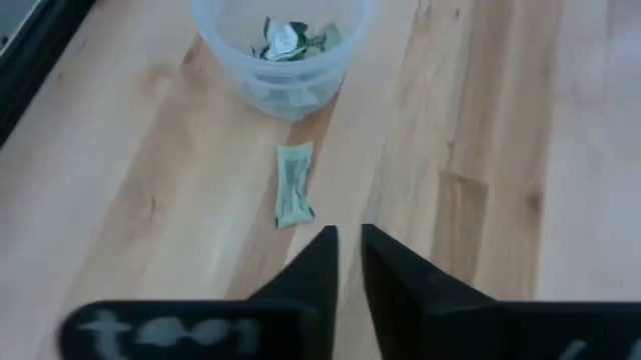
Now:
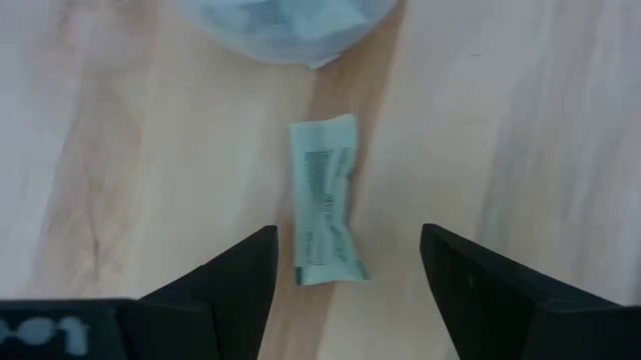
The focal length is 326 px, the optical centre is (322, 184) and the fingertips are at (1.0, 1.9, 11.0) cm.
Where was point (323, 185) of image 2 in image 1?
[293, 174]
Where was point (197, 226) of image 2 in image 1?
[220, 193]
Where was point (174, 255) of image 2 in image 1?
[203, 208]
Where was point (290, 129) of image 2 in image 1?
[278, 148]
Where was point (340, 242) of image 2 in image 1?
[300, 200]
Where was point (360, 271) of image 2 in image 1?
[310, 213]
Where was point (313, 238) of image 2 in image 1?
[286, 201]
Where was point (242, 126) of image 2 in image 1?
[252, 145]
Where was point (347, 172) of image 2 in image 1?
[306, 169]
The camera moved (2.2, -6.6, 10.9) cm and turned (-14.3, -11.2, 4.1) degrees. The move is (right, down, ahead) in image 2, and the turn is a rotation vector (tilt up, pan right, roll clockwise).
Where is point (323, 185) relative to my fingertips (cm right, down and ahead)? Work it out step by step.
Same point in image 1: (293, 174)
Lens distortion: small
Corrected for the turn = (293, 174) rotated by (14.3, 11.2, -4.1) degrees = (354, 90)
Disparity in y = 90 - 185 = -95 px
Pixels from centre = 90 - 184 = -94 px
Depth = (focal length × move down - pixels from centre × move ahead) / disparity = (326 × (-6.6) - (-94) × 10.9) / (-95) = (-2151.6 - (-1024.6)) / (-95) = -1127 / (-95) = 11.9 cm
Right of the camera = (x - centre x) × depth / focal length = (323 - 322) × 11.9 / 326 = 0.0 cm
Down from the camera = (y - centre y) × depth / focal length = (185 - 184) × 11.9 / 326 = 0.0 cm
Offset = (right, down, depth) - fingertips = (0.0, 0.0, 11.9) - (1.0, 1.9, 11.0) = (-1.0, -1.9, 0.9) cm
Between the fingers? no
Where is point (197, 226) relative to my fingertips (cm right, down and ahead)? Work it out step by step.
Same point in image 1: (220, 193)
Lens distortion: small
Corrected for the turn = (220, 193) rotated by (14.3, 11.2, -4.1) degrees = (284, 117)
Disparity in y = 117 - 226 = -109 px
Pixels from centre = 117 - 184 = -67 px
Depth = (focal length × move down - pixels from centre × move ahead) / disparity = (326 × (-6.6) - (-67) × 10.9) / (-109) = (-2151.6 - (-730.3)) / (-109) = -1421.3 / (-109) = 13.0 cm
Right of the camera = (x - centre x) × depth / focal length = (197 - 322) × 13.0 / 326 = -5.0 cm
Down from the camera = (y - centre y) × depth / focal length = (226 - 184) × 13.0 / 326 = 1.7 cm
Offset = (right, down, depth) - fingertips = (-5.0, 1.7, 13.0) - (1.0, 1.9, 11.0) = (-6.0, -0.2, 2.0) cm
Between the fingers? no
